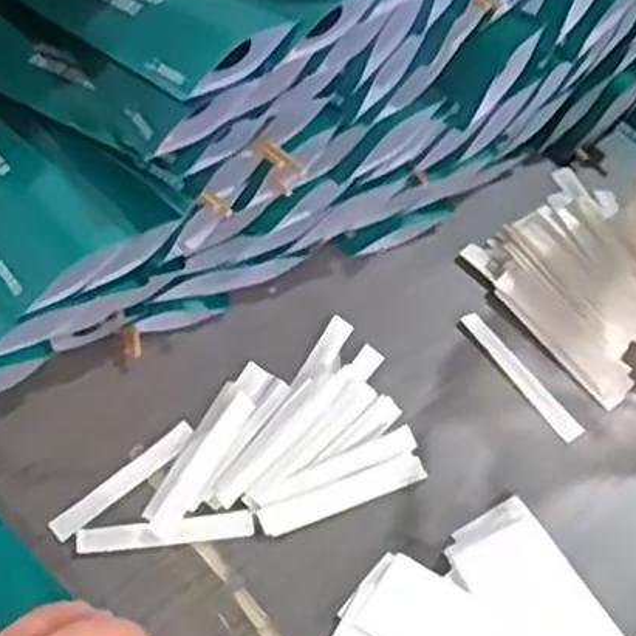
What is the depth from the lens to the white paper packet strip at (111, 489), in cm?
50.0
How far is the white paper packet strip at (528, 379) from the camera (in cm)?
53.6
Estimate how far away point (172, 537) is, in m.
0.482
